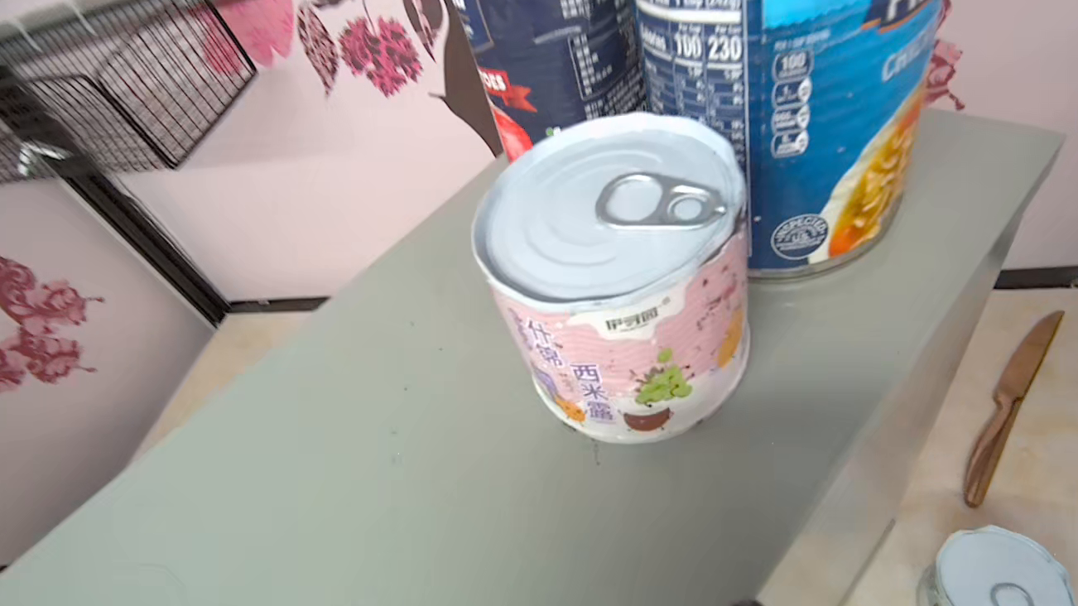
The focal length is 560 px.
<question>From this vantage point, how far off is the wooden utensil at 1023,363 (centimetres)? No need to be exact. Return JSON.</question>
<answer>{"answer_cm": 50}</answer>
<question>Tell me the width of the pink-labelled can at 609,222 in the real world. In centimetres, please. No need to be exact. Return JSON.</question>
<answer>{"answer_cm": 7}</answer>
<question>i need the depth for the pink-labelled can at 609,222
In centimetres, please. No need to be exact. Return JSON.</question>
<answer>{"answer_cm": 15}</answer>
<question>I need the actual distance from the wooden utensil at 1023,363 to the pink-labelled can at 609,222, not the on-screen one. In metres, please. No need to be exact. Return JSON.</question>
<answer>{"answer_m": 0.55}</answer>
